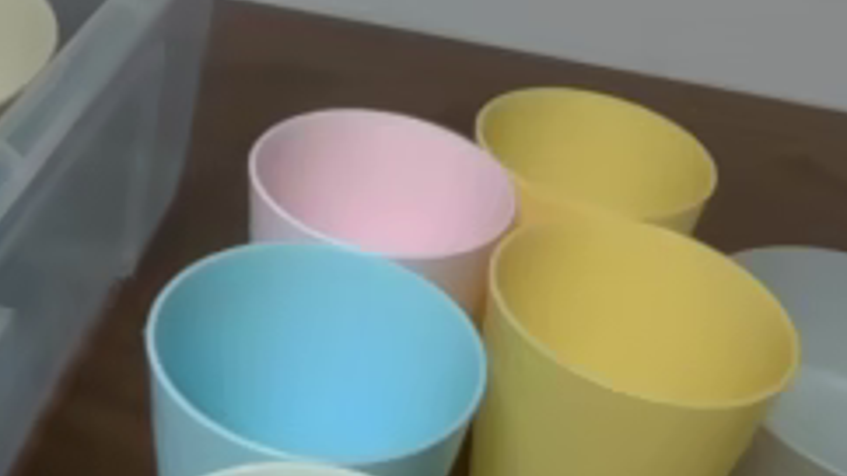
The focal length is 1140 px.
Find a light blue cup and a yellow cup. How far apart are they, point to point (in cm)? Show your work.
Light blue cup: at (316, 348), depth ≈ 29.6 cm
Yellow cup: at (642, 341), depth ≈ 32.2 cm
Gap across the image ≈ 9.3 cm
Depth gap = 32.2 − 29.6 = 2.6 cm
Straight-line distance = √(gap across the image² + depth gap²) = √(9.3² + 2.6²) = 9.7 cm
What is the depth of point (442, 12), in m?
0.613
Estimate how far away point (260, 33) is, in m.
0.597
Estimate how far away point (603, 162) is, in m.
0.389
